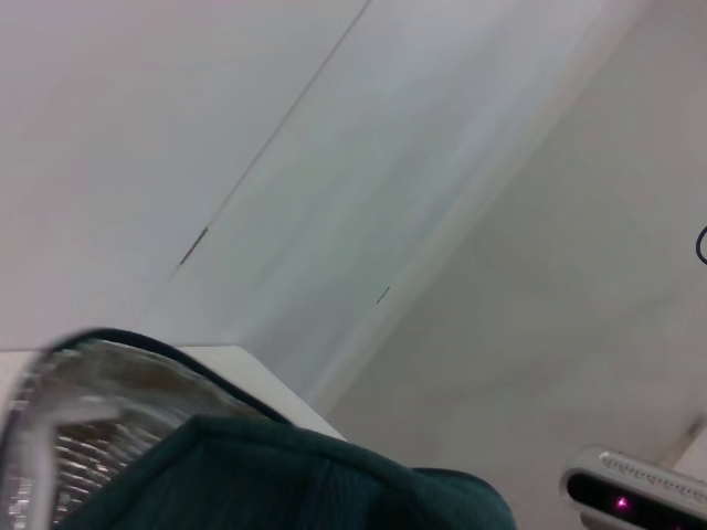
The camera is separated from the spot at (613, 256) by 1.57 meters.
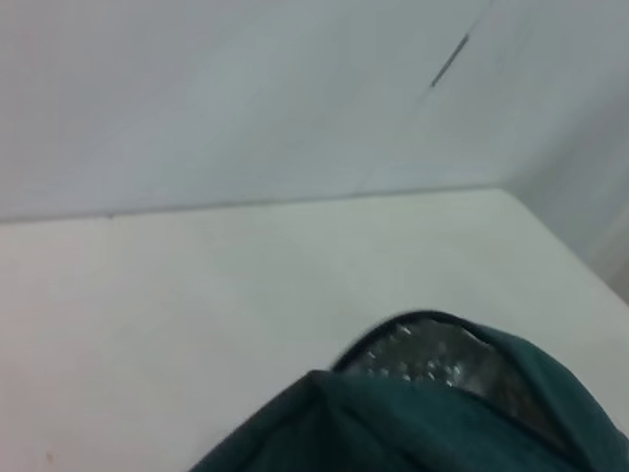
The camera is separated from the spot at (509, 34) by 0.67 meters.
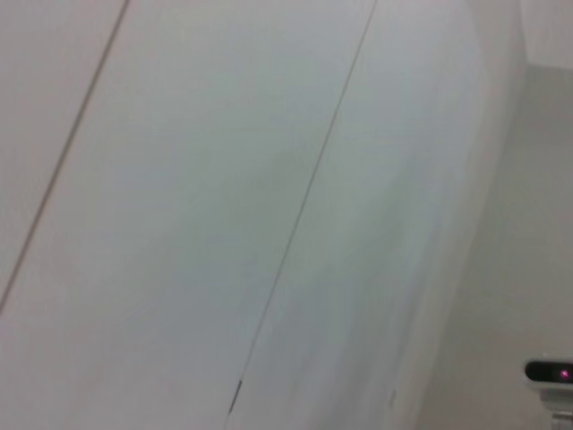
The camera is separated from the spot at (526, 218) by 1.67 meters.
